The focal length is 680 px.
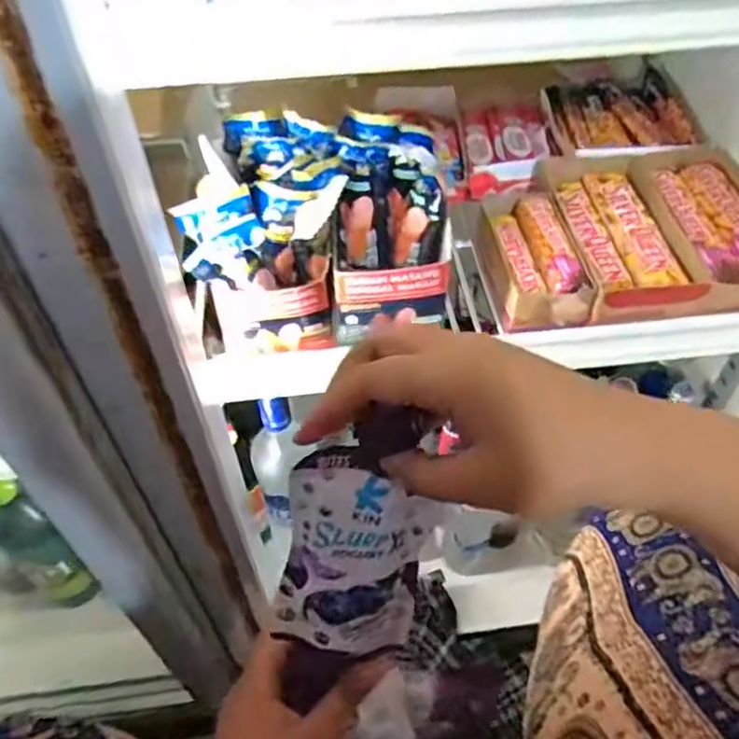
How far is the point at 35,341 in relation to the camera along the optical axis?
32.4 cm

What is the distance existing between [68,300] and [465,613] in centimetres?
60.2

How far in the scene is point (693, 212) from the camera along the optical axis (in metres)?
0.64

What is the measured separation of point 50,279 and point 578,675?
41.7 centimetres

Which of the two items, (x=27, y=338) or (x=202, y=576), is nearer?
(x=27, y=338)

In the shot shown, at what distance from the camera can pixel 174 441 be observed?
1.439 feet

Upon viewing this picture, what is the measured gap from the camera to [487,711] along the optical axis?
753mm

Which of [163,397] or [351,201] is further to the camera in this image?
[351,201]

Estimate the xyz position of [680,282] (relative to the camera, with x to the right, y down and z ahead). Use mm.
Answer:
(261, -73, 570)

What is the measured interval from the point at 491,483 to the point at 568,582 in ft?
1.10

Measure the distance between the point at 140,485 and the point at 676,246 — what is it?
487 mm

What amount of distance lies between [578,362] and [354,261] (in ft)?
0.74

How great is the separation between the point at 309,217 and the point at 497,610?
0.52 metres

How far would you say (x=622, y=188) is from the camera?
0.65m

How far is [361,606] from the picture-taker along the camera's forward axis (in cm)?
36.7

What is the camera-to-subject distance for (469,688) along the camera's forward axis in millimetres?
764

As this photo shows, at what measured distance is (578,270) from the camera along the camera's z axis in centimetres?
55.9

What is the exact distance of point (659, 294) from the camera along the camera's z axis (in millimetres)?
559

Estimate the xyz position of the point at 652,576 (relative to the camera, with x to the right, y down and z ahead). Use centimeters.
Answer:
(20.8, 15.2, 49.8)

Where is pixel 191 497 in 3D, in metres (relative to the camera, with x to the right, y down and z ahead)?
(-0.130, 0.094, 0.497)

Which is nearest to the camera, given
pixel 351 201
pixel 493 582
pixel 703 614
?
pixel 703 614

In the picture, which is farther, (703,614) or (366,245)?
(366,245)

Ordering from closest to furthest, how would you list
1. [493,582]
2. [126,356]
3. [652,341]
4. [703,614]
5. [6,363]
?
[6,363]
[126,356]
[703,614]
[652,341]
[493,582]
